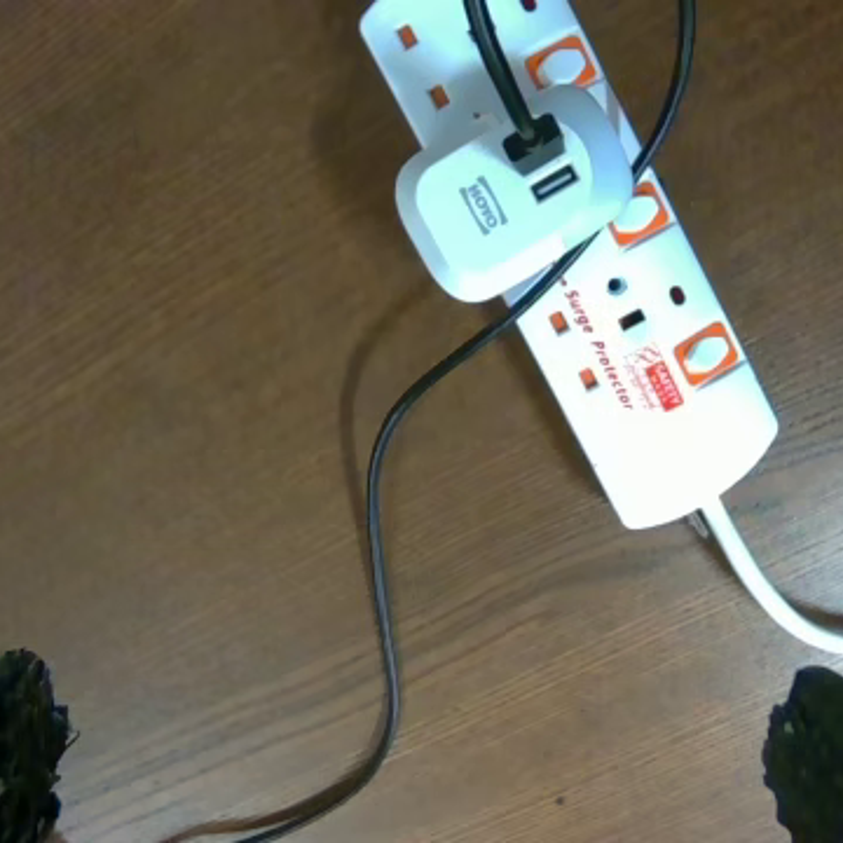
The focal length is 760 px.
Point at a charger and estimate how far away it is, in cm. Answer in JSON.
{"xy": [506, 200], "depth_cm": 22.7}
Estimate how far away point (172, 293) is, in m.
0.302
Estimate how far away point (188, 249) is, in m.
0.299
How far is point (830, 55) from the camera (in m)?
0.265
